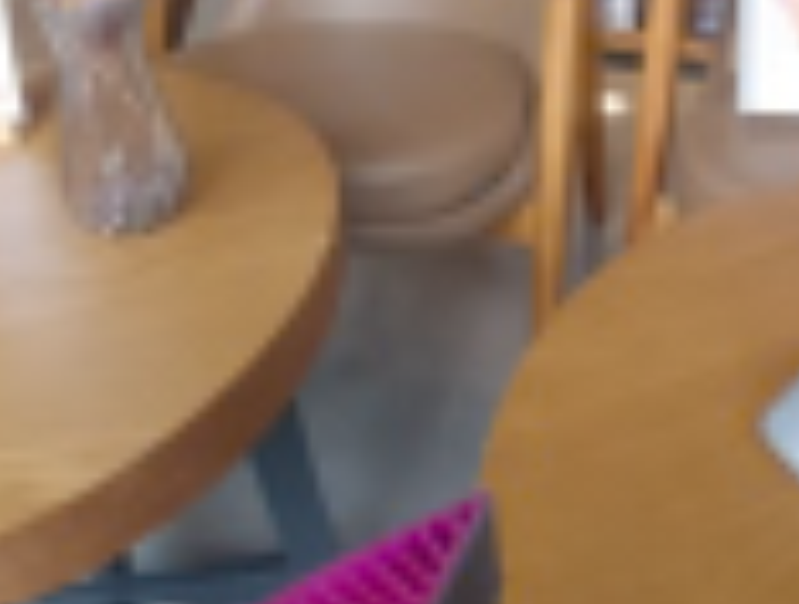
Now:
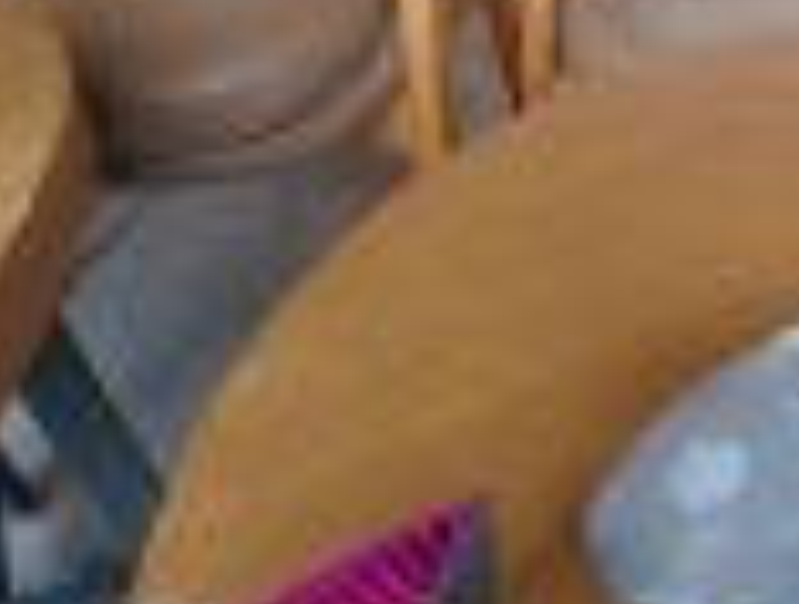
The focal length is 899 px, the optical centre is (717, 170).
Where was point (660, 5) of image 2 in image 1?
[751, 147]
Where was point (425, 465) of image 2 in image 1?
[661, 402]
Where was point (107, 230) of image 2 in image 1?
hidden
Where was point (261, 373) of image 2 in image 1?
[547, 351]
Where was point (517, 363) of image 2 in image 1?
[709, 354]
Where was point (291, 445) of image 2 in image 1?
[576, 389]
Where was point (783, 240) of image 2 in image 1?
out of view
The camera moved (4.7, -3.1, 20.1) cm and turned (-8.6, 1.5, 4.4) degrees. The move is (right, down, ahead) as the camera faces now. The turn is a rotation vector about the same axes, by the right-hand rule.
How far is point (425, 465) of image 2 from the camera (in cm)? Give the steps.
Same point in image 1: (661, 402)
Lens distortion: too large to triangulate
Depth ≈ 22.3 cm
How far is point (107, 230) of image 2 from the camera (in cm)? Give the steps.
Same point in image 1: hidden, so can't triangulate
Depth ≈ 109.0 cm
